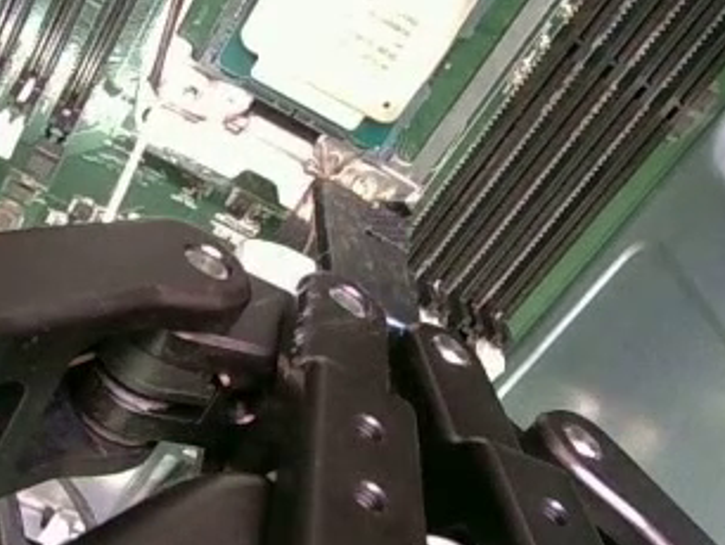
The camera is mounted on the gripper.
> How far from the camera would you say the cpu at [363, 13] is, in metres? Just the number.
0.208
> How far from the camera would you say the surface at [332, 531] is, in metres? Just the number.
0.077
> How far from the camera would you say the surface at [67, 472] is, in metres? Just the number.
0.103
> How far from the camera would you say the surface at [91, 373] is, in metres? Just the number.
0.106
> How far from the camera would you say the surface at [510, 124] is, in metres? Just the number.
0.233
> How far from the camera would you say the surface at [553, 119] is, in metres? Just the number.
0.231
